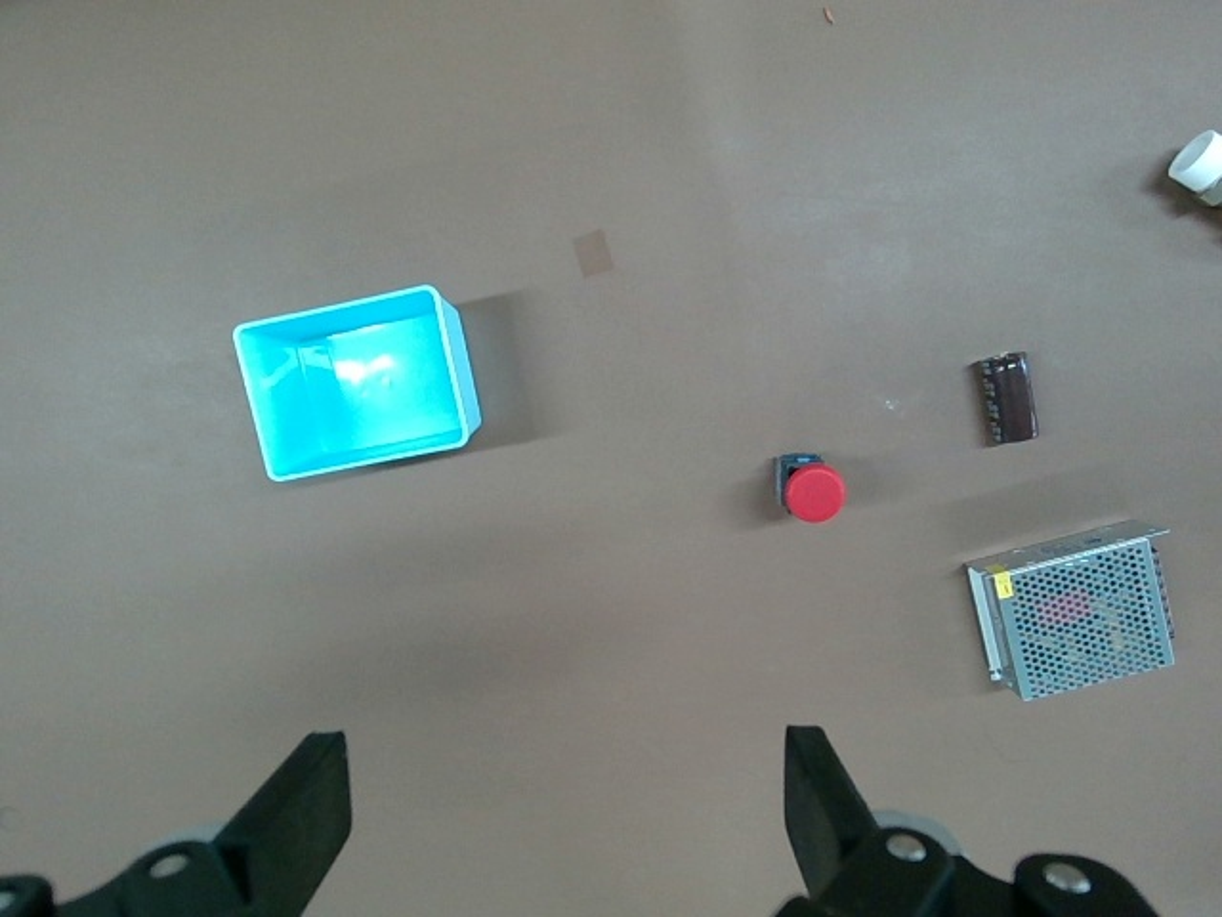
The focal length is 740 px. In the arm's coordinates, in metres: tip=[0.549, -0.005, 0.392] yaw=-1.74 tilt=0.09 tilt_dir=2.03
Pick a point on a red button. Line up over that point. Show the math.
Red button: pixel (816, 491)
Going straight down, the gripper lands at: (640, 474)
Gap right in the picture ~ 0.117 m
Gap up in the picture ~ -0.001 m
Picture right, in the arm's axes = (cos(yaw), sin(yaw)) = (cos(-1.74), sin(-1.74)) = (-0.168, -0.986)
Picture up, in the arm's axes = (-sin(yaw), cos(yaw)) = (0.986, -0.168)
Move = gap right * picture right + gap up * picture up = 0.117 * (-0.168, -0.986) + (-0.001) * (0.986, -0.168) = (-0.021, -0.115) m
Goal = tip + move = (0.549, -0.005) + (-0.021, -0.115) = (0.528, -0.120) m
Length of the move = sqrt((-0.021)**2 + (-0.115)**2) = 0.117 m
Lined up to begin with (within 0.02 m)? 0.117 >= 0.02, so no
